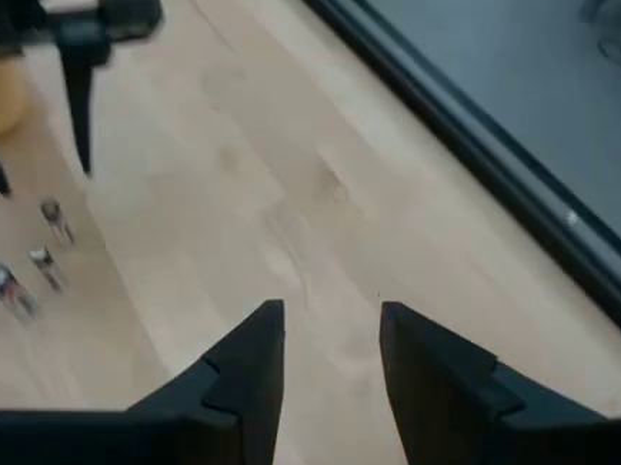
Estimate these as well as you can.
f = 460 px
[INFO] pixel (247,146) depth: 38.5 cm
[INFO] pixel (530,127) depth value: 182.7 cm
[INFO] depth at pixel (124,323): 28.7 cm
[INFO] nearer item, pixel (617,411) vs pixel (116,116): Pixel (617,411)
[INFO] point-to-point distance pixel (124,323)–pixel (279,238): 12.1 cm
[INFO] farther one between pixel (279,238) and pixel (229,104): Pixel (229,104)
[INFO] measured distance pixel (116,116) to pixel (530,127): 179.6 cm
[INFO] pixel (617,411)–pixel (247,146) distance: 32.9 cm
